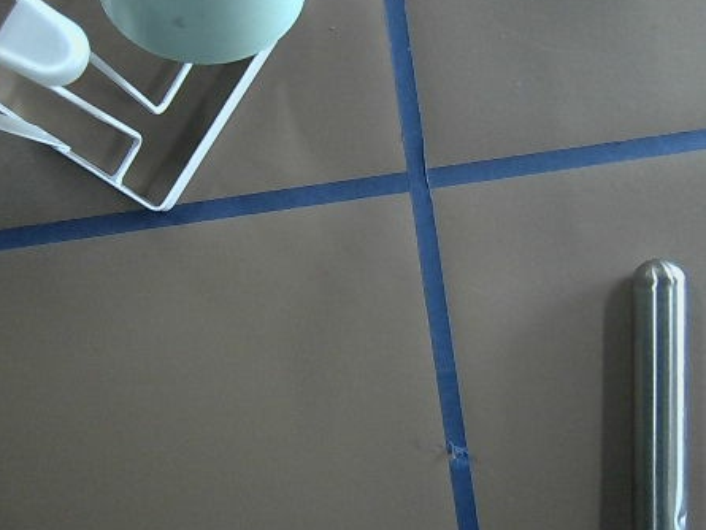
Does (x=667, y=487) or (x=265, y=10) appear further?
(x=667, y=487)

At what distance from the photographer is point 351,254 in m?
0.356

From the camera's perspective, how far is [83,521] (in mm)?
362

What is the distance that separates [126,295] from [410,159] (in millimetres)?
152

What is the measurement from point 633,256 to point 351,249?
0.448ft

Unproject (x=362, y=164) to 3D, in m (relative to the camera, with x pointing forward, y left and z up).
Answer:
(0.354, -0.005, 0.049)

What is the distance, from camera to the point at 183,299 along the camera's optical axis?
357 millimetres

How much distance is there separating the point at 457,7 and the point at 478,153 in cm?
7.1

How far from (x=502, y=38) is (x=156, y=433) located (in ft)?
0.829

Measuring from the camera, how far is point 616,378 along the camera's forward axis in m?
0.356

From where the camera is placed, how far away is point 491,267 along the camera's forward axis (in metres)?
0.355

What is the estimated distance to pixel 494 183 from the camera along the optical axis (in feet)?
1.160

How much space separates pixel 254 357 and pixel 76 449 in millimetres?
96

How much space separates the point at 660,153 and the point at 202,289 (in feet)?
0.756

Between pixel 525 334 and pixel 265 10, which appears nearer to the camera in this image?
pixel 265 10

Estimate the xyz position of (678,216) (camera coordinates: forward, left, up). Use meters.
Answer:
(0.353, -0.157, 0.023)

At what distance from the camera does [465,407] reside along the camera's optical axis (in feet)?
1.173

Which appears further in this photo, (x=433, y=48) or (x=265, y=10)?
(x=433, y=48)

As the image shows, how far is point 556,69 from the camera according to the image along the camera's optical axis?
1.152 ft

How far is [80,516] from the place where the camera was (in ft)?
1.187

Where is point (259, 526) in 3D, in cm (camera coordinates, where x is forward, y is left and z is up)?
(36.1, 4.5, -12.6)
